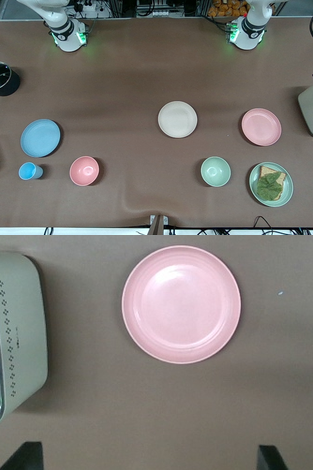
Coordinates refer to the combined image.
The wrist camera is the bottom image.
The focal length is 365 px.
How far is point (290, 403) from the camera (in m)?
0.647
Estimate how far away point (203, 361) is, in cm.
64.6
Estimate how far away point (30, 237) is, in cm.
62.5
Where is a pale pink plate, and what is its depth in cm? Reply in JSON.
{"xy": [181, 303], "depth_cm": 62.6}
